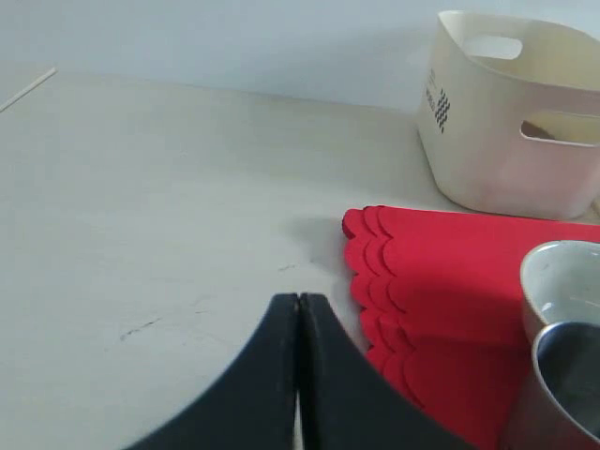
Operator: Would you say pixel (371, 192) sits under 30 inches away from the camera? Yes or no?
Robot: Yes
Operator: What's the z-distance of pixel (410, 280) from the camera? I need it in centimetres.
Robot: 37.0 centimetres
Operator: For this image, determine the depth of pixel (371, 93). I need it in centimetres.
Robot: 65.6 centimetres
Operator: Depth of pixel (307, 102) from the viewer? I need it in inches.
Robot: 25.9 inches
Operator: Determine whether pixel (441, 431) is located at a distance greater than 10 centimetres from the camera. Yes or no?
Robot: No
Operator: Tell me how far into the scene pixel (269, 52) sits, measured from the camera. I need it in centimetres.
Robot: 63.2 centimetres
